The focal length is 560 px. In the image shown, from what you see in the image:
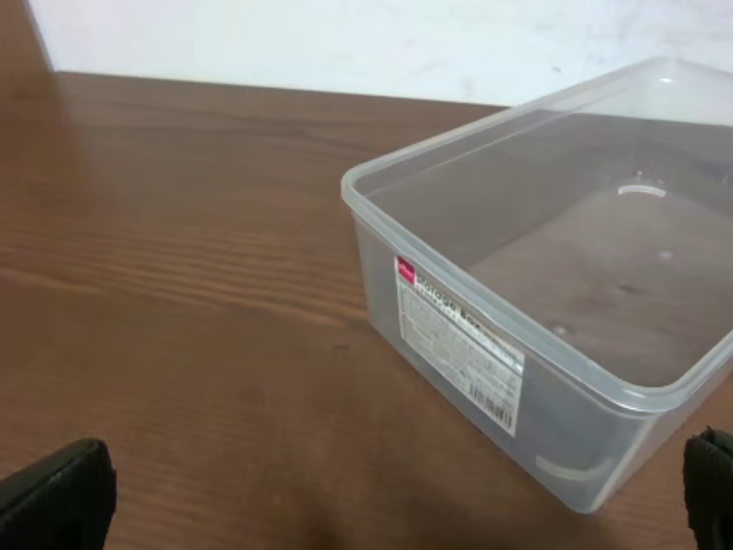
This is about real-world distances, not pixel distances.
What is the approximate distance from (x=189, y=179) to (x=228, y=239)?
0.10 metres

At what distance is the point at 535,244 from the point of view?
0.40m

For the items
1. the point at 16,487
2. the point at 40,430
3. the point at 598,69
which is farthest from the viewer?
the point at 598,69

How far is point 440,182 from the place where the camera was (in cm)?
31.9

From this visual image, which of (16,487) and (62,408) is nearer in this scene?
(16,487)

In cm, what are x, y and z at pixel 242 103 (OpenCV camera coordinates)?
(-13.1, -18.4, 60.6)

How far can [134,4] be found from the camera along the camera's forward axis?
2.020 feet

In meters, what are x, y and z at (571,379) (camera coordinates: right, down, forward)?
(0.071, 0.036, 0.187)

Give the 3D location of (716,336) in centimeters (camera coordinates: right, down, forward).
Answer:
(21.2, 3.7, 31.7)

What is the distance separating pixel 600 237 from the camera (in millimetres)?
400

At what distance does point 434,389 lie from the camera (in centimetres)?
30.0

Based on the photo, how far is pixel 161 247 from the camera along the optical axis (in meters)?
0.41

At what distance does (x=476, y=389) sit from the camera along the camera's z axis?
0.25 m

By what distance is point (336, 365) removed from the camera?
316 millimetres

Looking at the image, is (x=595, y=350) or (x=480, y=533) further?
(x=595, y=350)

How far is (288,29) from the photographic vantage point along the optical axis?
1.947 ft

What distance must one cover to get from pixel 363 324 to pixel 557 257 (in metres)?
0.15

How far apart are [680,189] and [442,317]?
0.31 meters

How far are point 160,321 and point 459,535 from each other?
21.6 cm

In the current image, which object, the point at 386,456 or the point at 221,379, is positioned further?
the point at 221,379

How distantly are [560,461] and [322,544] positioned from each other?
0.11 meters

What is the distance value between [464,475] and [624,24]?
465 mm

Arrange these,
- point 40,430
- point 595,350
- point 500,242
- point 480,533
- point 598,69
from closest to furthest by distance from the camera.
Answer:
point 480,533 → point 40,430 → point 595,350 → point 500,242 → point 598,69
